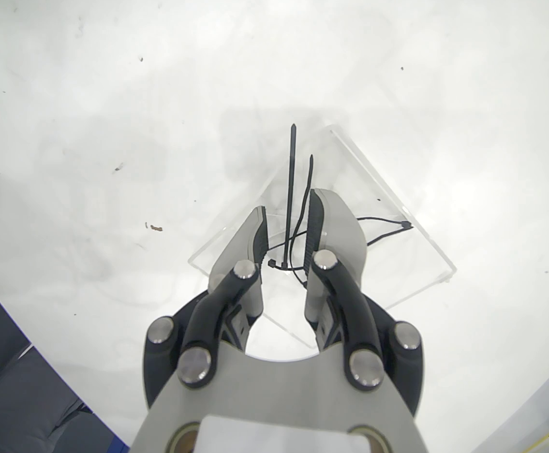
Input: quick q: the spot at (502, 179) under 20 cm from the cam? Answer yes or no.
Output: yes
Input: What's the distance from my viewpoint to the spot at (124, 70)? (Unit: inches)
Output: 4.2 in
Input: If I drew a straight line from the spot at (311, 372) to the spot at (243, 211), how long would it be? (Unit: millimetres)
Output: 100 mm
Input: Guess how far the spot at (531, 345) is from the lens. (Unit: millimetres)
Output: 193 mm
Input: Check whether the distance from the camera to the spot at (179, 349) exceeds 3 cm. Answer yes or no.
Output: yes
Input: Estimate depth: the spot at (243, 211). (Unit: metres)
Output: 0.143 m
